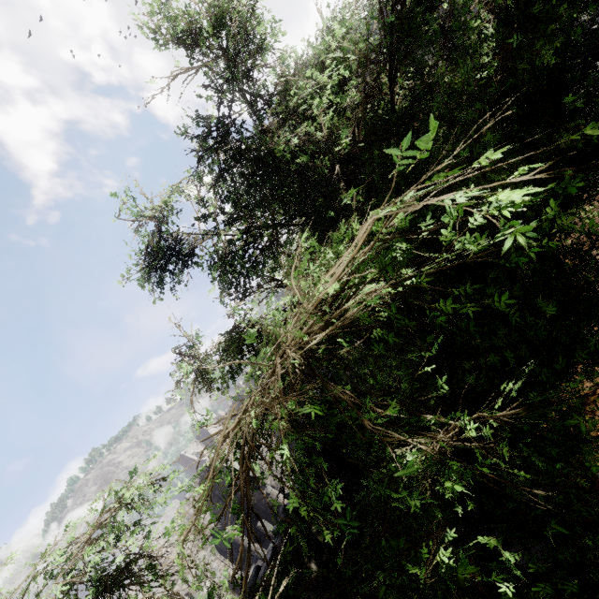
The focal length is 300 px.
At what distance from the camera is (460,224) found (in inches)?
176

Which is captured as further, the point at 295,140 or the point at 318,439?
the point at 295,140

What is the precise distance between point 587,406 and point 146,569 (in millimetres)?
10869

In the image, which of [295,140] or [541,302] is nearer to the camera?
[541,302]

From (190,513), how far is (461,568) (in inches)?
1073

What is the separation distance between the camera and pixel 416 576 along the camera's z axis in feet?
23.8

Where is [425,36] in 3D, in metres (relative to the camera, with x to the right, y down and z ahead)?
(1.36, -2.83, 3.23)

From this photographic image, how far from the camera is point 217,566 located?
2089 centimetres

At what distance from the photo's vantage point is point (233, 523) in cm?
2311

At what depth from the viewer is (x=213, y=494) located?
2397 cm

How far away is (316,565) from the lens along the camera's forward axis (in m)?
6.45

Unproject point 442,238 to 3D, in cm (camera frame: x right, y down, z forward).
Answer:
(64, -27, 134)

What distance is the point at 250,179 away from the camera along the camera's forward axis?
14.0ft

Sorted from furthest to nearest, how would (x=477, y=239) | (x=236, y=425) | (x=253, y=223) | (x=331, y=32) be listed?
1. (x=331, y=32)
2. (x=253, y=223)
3. (x=236, y=425)
4. (x=477, y=239)

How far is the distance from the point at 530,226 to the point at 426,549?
2380 mm

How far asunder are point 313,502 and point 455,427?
63.1 inches

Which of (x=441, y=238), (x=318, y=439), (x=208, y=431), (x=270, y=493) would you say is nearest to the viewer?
(x=441, y=238)

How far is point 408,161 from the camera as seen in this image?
1.31 metres

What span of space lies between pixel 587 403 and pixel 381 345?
34.5 feet

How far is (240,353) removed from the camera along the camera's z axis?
20.7 ft

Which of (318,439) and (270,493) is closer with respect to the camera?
(318,439)

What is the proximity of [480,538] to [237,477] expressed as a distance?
1570 millimetres

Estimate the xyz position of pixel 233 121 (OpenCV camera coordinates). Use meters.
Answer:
(-0.96, -2.60, 4.37)
